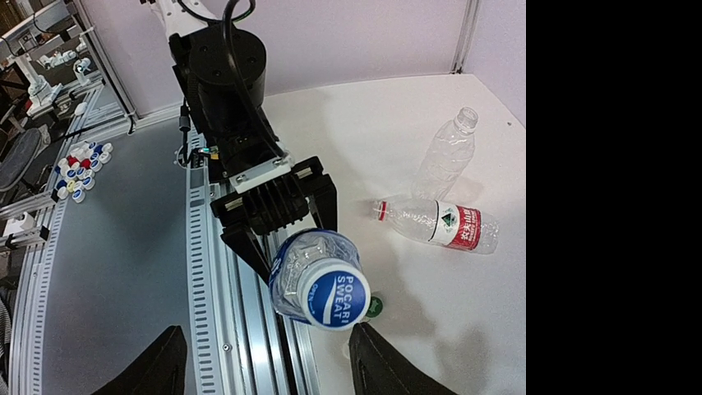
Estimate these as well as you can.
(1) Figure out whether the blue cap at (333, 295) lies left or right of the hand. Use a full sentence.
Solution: To grasp the blue cap at (333, 295), the jaws have to slide right.
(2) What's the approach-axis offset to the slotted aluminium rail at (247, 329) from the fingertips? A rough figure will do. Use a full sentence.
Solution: Only counting the approach direction, the slotted aluminium rail at (247, 329) is forward of the fingertip plane by 8 in.
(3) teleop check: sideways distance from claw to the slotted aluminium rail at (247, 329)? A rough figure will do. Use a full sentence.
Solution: Laterally, the slotted aluminium rail at (247, 329) lies away from the gripper tips by 1 in left.
